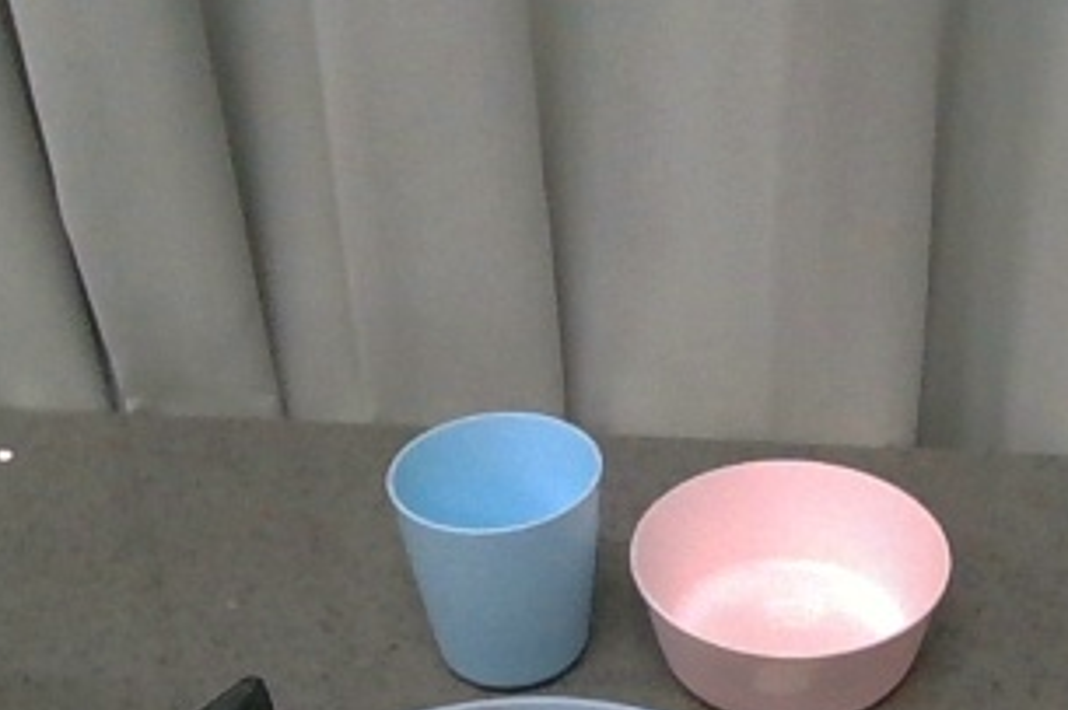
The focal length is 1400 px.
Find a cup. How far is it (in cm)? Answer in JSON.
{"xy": [491, 491], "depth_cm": 54.6}
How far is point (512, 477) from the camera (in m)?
0.55
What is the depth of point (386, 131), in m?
0.60
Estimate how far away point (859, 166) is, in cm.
60.3
